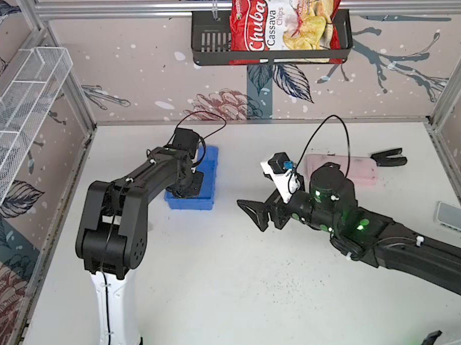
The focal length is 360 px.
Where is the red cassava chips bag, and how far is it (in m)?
(263, 19), 0.886 m
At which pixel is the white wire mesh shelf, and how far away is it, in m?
(10, 118), 0.814 m
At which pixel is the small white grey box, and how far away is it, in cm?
(453, 216), 98.2 cm
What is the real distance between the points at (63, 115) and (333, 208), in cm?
91.1
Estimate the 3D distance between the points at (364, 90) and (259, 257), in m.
0.65
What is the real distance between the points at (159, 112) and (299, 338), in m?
0.81
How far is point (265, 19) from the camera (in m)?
0.89
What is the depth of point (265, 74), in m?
1.15
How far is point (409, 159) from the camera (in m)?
1.11
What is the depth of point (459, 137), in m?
1.15
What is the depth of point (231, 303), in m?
0.86
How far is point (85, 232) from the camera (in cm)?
56.3
